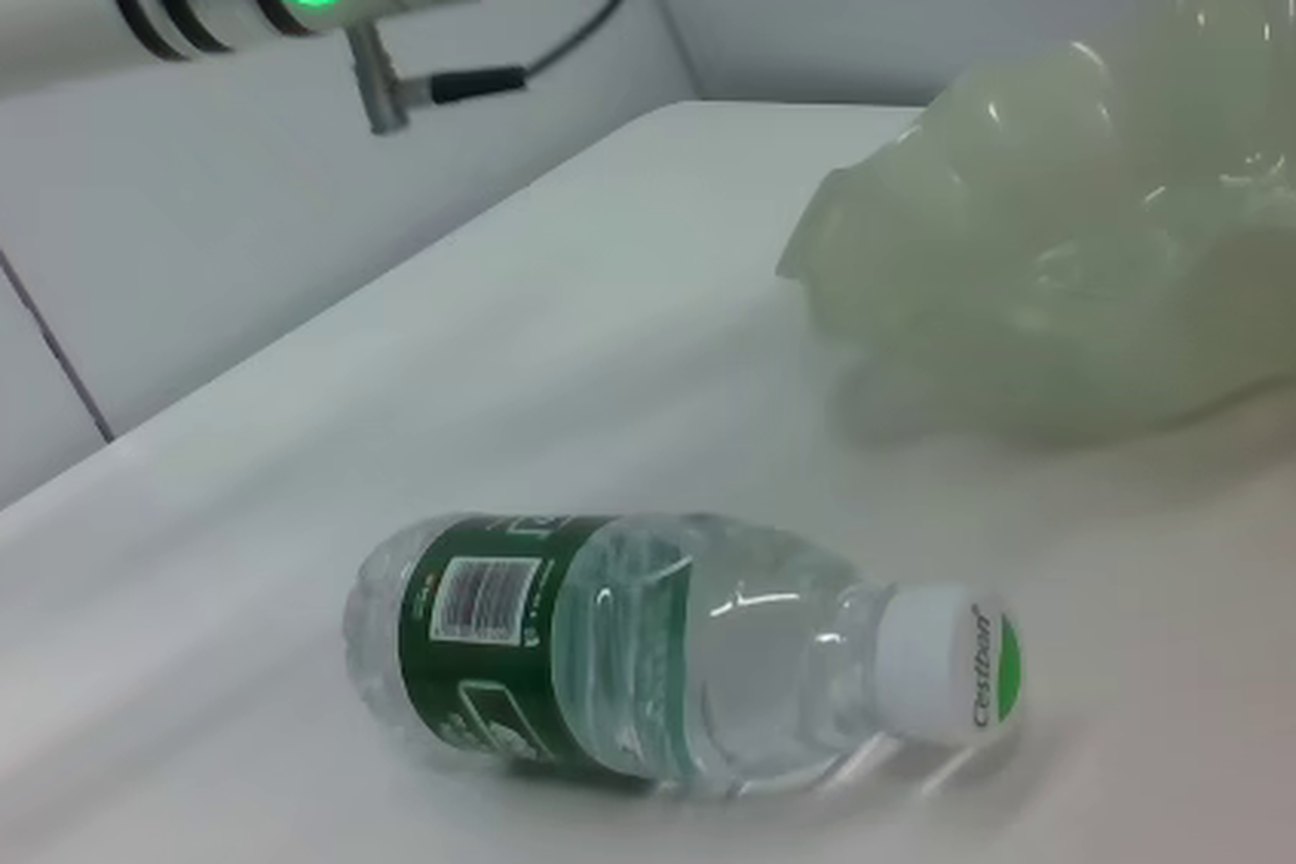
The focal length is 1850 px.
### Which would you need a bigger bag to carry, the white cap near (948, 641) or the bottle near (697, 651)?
The bottle

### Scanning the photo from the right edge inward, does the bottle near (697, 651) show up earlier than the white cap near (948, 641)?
No

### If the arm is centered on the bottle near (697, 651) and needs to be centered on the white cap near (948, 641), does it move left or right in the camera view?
Right

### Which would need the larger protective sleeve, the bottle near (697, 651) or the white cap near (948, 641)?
The bottle

